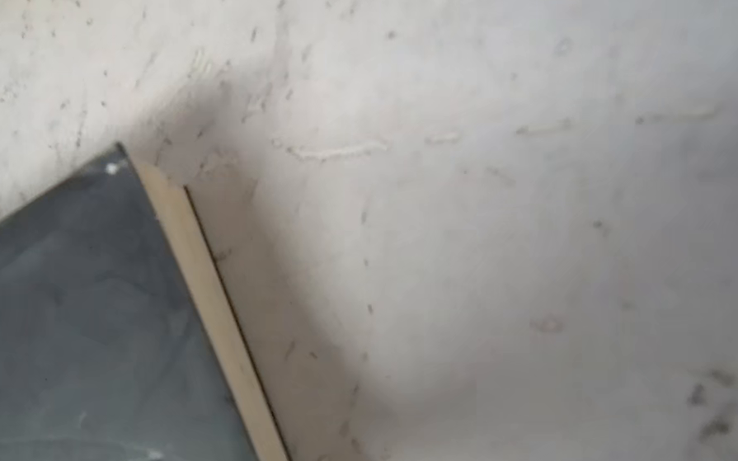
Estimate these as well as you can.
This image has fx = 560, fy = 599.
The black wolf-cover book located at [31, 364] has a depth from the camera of 0.089 metres.
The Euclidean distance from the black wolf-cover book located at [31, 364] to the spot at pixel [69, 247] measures 0.021 metres.
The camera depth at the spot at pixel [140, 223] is 0.090 metres.
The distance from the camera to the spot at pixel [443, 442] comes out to 0.093 metres.
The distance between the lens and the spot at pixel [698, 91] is 0.088 metres.
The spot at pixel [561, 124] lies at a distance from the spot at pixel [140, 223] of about 0.067 metres.
